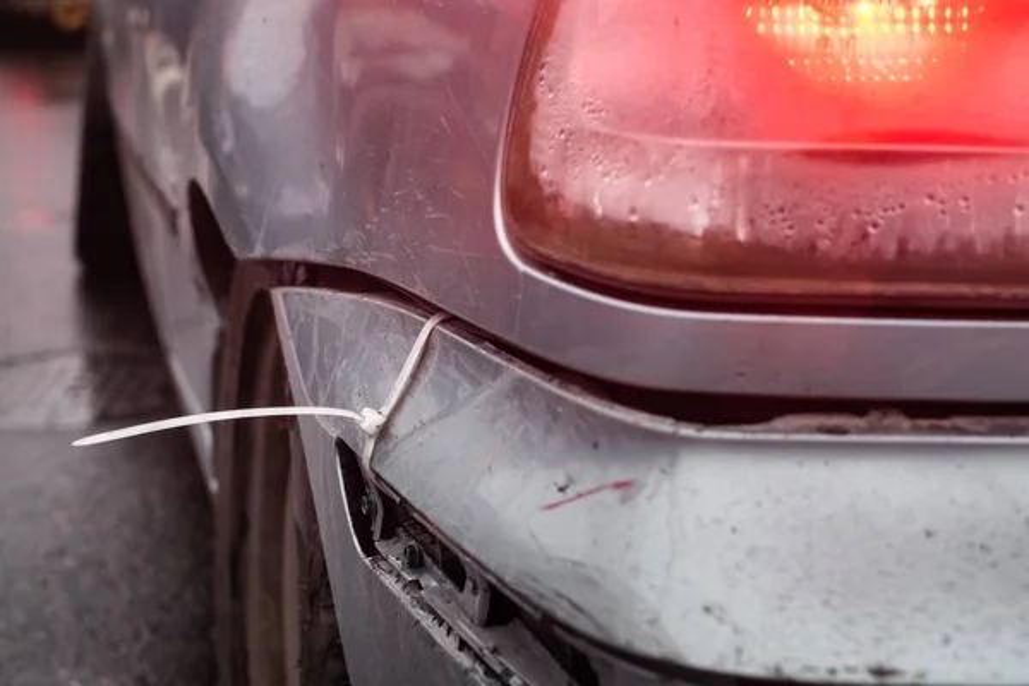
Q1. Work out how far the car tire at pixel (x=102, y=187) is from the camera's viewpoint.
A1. The camera is 3.36 m from the car tire at pixel (x=102, y=187).

